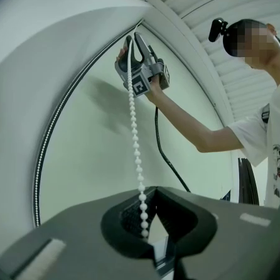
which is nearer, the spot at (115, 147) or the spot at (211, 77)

the spot at (115, 147)

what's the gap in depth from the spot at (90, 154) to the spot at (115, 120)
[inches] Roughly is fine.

2 inches

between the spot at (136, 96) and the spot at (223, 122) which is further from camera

the spot at (223, 122)

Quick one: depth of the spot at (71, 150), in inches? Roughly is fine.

9 inches

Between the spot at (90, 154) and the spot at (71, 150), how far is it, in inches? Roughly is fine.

2 inches

